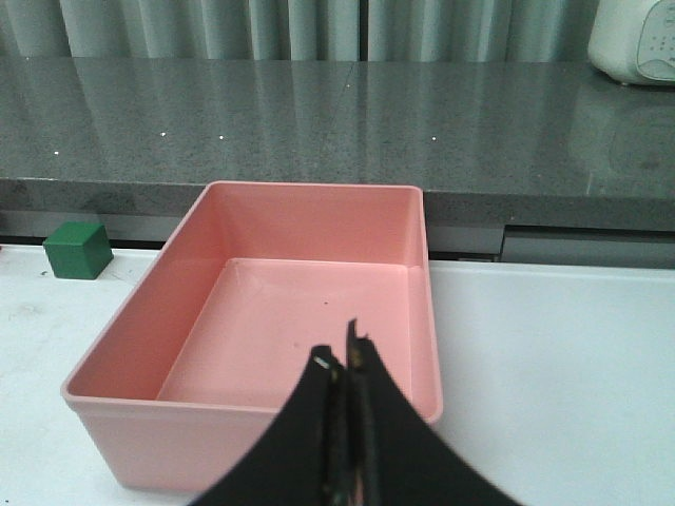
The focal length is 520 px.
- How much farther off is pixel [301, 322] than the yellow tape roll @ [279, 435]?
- No yellow tape roll in this image
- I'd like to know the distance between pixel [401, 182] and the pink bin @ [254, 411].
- Approx. 358 mm
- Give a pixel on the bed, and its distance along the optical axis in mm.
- No bed visible
